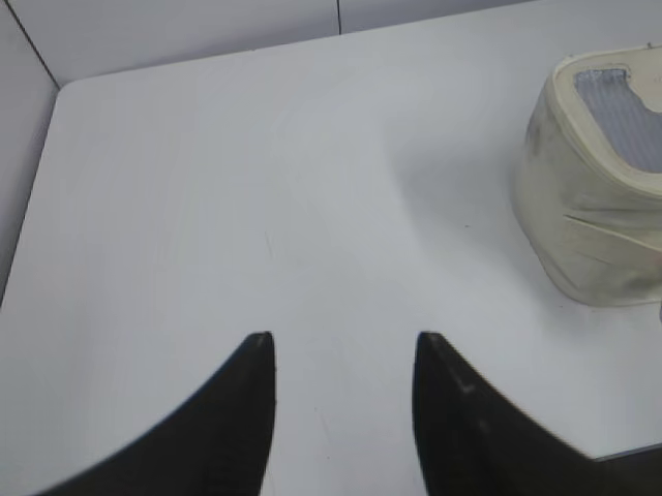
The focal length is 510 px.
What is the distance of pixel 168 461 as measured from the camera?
0.069 metres

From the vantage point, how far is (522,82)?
0.603 m

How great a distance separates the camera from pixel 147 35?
66.1cm

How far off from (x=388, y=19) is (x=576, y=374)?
0.547 m

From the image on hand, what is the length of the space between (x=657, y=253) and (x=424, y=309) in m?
0.171

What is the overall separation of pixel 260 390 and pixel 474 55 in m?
0.630

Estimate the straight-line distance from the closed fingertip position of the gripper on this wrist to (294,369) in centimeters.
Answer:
29.3

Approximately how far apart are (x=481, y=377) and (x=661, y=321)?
0.393 meters

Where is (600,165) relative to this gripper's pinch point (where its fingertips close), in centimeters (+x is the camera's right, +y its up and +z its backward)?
(17.9, 7.9, -22.7)

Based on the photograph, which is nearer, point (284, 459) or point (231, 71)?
point (284, 459)

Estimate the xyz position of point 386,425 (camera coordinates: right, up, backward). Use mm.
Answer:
(40, -141, -370)

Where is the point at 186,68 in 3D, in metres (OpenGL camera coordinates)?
(-0.190, 0.214, -0.674)

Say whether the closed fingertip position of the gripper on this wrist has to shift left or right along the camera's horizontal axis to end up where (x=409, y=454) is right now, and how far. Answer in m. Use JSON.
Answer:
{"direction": "right", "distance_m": 0.052}

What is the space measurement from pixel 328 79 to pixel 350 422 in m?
0.422

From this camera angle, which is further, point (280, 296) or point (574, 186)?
point (280, 296)

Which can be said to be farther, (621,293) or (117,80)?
(117,80)

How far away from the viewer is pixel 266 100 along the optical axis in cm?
61.9

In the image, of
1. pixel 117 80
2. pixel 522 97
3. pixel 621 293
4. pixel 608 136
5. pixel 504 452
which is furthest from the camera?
pixel 117 80

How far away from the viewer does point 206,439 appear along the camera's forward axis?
0.074 metres

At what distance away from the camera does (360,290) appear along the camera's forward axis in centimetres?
44.3

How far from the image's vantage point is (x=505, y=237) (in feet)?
1.537

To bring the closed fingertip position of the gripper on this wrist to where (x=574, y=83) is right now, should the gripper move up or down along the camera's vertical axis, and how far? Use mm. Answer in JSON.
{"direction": "up", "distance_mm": 144}

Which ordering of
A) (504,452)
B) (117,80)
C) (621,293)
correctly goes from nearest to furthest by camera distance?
1. (504,452)
2. (621,293)
3. (117,80)

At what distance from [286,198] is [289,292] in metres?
0.112

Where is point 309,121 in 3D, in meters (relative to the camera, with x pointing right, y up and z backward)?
(-0.025, 0.127, -0.589)

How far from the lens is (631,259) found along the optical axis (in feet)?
1.220

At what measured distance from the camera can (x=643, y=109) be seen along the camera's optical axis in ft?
1.192
